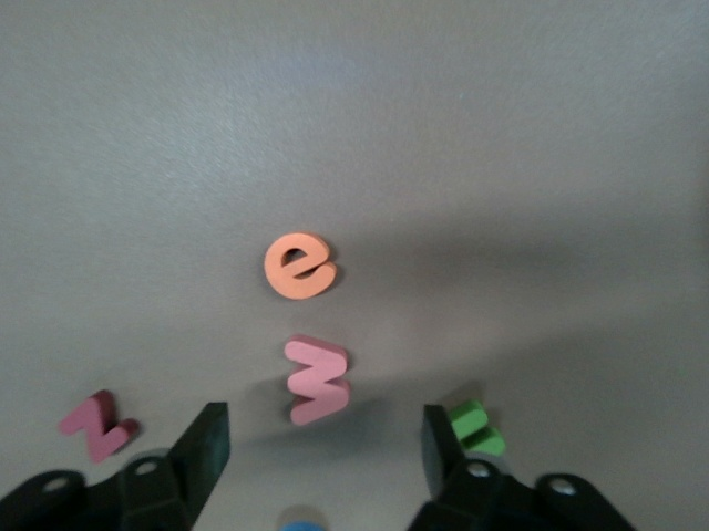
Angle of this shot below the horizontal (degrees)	81
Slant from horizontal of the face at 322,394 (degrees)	5
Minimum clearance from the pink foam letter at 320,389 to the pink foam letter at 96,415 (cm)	6.6
